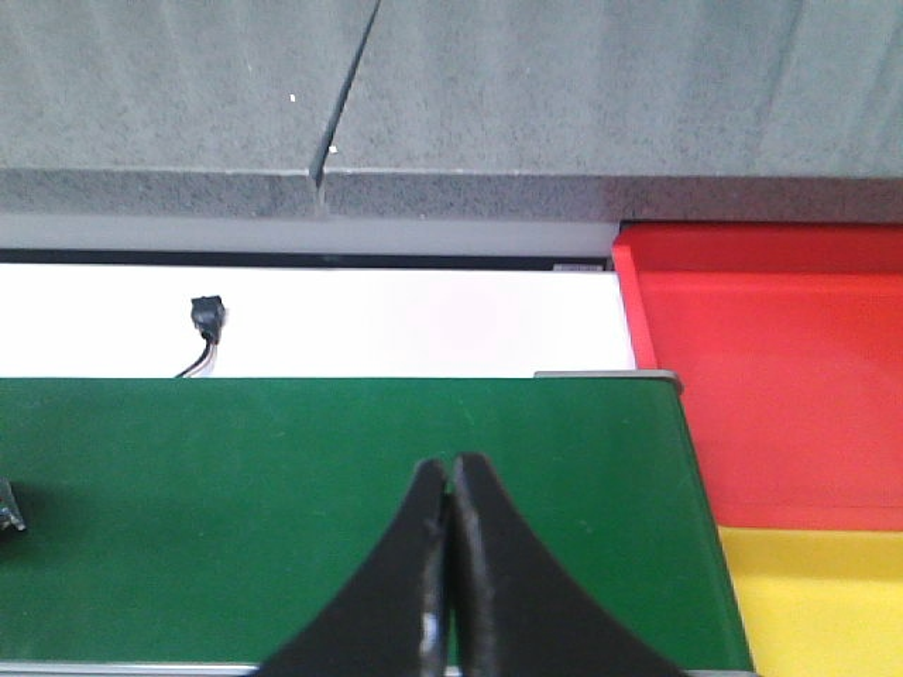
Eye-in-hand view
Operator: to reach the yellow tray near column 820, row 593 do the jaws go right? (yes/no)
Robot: Yes.
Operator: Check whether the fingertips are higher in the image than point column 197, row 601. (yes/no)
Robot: Yes.
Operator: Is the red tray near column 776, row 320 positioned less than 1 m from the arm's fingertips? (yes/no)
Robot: Yes.
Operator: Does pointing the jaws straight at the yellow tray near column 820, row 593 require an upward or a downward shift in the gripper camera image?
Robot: down
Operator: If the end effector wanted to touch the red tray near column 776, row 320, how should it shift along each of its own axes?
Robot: Right by 0.228 m, down by 0.103 m, forward by 0.370 m.
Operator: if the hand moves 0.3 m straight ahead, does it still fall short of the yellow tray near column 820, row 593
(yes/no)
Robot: No.
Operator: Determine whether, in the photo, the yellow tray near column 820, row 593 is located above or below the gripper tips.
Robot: Below.
